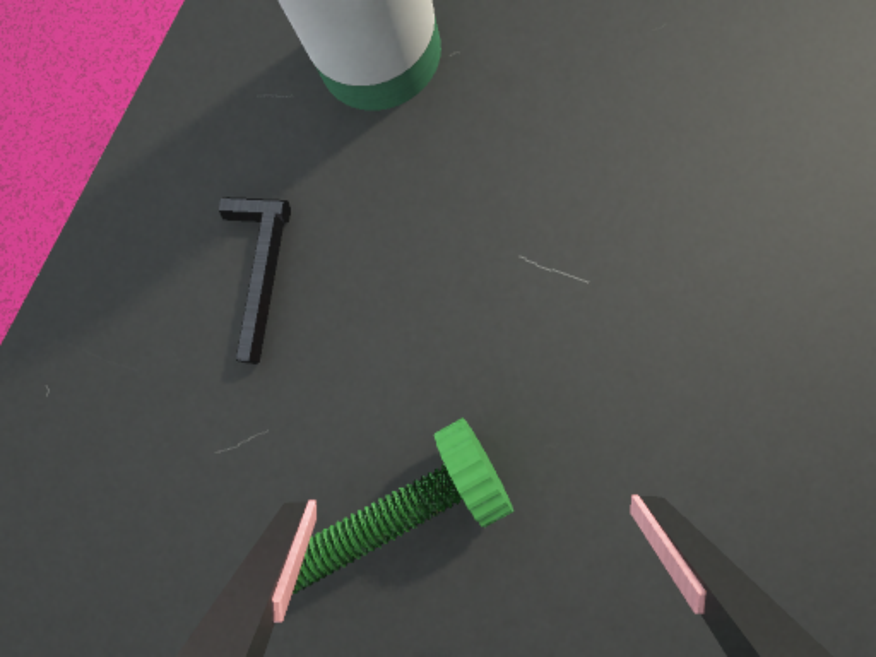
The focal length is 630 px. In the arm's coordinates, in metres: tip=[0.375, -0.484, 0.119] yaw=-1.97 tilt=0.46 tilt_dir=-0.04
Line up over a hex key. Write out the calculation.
Hex key: pixel (262, 266)
Where the gripper would land: (484, 499)
Offset right in the image ≈ -0.072 m
Offset up in the image ≈ 0.073 m
Image right, in the arm's axes = (cos(yaw), sin(yaw)) = (cos(-1.97), sin(-1.97)) = (-0.389, -0.921)
Image up, in the arm's axes = (-sin(yaw), cos(yaw)) = (0.921, -0.389)
Move = offset right · image right + offset up · image up = -0.072 · (-0.389, -0.921) + 0.073 · (0.921, -0.389) = (0.095, 0.038) m
Goal = tip + move = (0.375, -0.484) + (0.095, 0.038) = (0.470, -0.446) m
Length of the move = √(0.095² + 0.038²) = 0.102 m
Lined up to begin with (within 0.02 m)? 0.102 ≥ 0.02, so no
